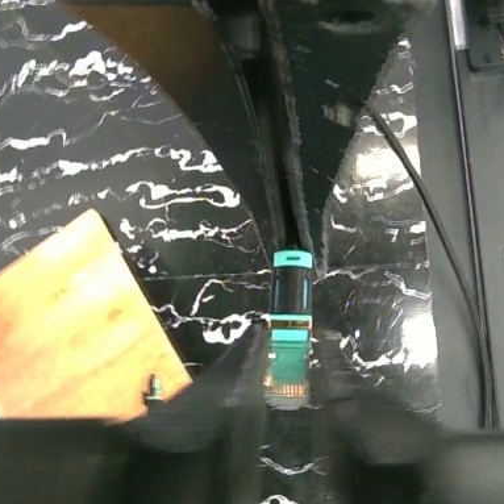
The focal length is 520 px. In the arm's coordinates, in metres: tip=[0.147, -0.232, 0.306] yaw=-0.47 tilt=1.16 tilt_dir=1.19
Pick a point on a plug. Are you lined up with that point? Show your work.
Plug: pixel (288, 340)
Where the gripper would land, going straight down: (292, 344)
Offset right in the picture: about 0.001 m
Offset up in the picture: about 0.000 m
Picture right, in the arm's axes = (cos(yaw), sin(yaw)) = (cos(-0.47), sin(-0.47)) = (0.892, -0.453)
Picture up, in the arm's axes = (-sin(yaw), cos(yaw)) = (0.453, 0.892)
Move = offset right * picture right + offset up * picture up = 0.001 * (0.892, -0.453) + 0.000 * (0.453, 0.892) = (0.001, 0.000) m
New position = tip + move = (0.147, -0.232) + (0.001, 0.000) = (0.148, -0.232) m
Distance to move = sqrt(0.001^2 + 0.000^2) = 0.001 m
Lined up (within 0.02 m)? 0.001 < 0.02, so yes
